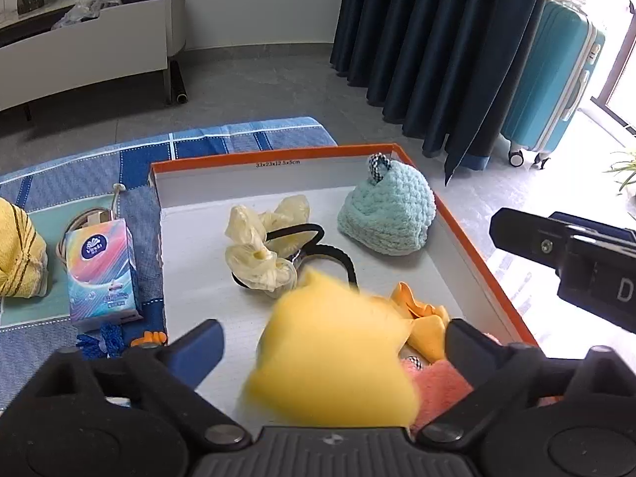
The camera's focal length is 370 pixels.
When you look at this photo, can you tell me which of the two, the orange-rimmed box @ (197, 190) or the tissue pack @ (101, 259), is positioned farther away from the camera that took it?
That would be the orange-rimmed box.
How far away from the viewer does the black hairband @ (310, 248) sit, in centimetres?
Around 28.5 cm.
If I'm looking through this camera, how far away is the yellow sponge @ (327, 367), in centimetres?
Roughly 10.9 cm.
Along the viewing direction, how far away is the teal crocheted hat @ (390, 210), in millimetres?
About 268 mm from the camera.
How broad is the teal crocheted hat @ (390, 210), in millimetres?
Probably around 65 mm.
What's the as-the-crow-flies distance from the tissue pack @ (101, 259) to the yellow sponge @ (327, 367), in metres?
It comes to 0.200 m.
